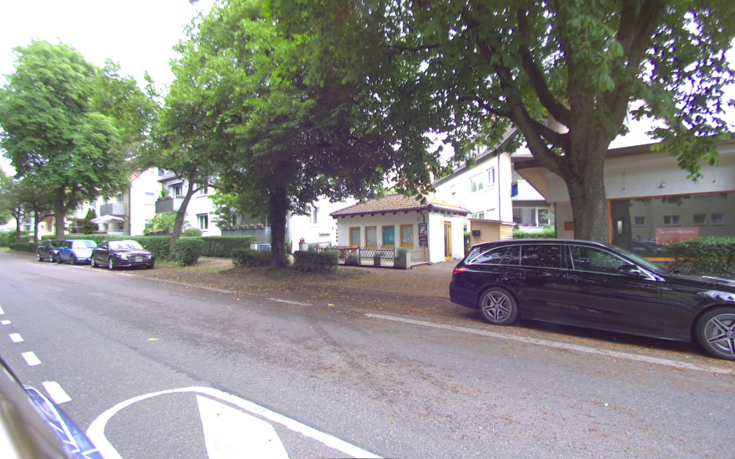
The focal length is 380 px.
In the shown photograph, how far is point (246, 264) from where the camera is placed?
16176 millimetres

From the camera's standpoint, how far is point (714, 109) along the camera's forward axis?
289 inches

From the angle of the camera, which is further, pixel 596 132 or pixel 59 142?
pixel 59 142

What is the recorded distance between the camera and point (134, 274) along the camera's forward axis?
53.1 ft

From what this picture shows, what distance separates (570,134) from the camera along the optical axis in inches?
360

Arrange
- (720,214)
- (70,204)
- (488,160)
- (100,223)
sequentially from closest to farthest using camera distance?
(720,214) → (488,160) → (70,204) → (100,223)

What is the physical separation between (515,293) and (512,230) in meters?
15.5

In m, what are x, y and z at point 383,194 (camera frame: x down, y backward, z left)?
(-1.46, -17.31, -0.97)

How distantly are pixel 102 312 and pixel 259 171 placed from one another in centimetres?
531

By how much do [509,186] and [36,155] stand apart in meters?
38.6

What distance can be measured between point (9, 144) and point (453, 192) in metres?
33.8

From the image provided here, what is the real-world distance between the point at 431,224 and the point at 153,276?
1260cm

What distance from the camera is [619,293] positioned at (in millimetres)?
5240

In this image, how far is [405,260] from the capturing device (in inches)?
647

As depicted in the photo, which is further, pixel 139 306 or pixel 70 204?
pixel 70 204

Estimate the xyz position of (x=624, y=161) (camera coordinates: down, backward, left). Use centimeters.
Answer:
(-201, -1176, -808)

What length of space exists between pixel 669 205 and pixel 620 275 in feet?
43.4

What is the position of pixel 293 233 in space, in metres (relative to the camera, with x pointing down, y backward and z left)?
(0.34, -25.03, 4.50)

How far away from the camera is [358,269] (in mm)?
17476

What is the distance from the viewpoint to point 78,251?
2147 centimetres

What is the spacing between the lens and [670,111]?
5717mm

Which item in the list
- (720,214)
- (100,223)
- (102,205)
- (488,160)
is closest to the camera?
(720,214)

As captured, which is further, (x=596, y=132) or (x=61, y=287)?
(x=61, y=287)
